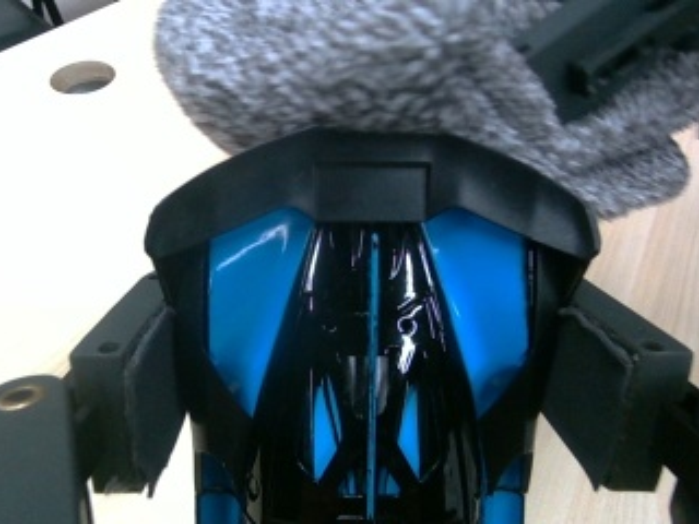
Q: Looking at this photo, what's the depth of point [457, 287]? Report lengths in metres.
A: around 0.071 metres
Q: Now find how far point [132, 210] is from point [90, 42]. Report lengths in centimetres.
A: around 21.7 centimetres
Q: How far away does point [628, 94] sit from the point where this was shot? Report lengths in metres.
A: around 0.108 metres
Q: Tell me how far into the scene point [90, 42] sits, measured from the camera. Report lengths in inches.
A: around 15.3 inches
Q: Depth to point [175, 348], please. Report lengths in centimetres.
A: around 7.2 centimetres
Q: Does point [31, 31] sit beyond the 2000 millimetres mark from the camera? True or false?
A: false
